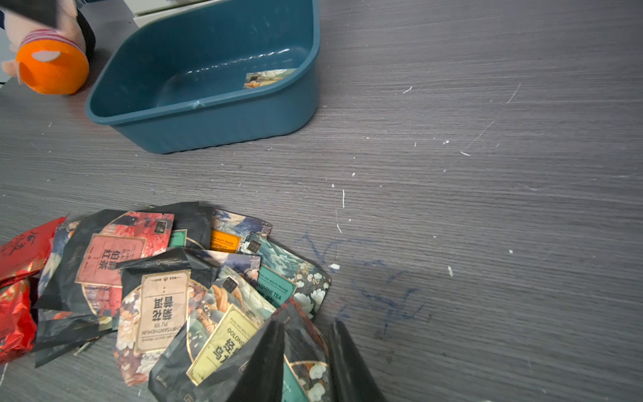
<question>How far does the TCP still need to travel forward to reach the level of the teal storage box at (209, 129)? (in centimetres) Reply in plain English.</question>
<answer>Approx. 16.6 cm.</answer>
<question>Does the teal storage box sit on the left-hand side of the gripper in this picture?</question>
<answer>Yes.</answer>
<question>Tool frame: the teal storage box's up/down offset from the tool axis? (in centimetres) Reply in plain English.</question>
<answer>Shift 4.9 cm up to line up.</answer>
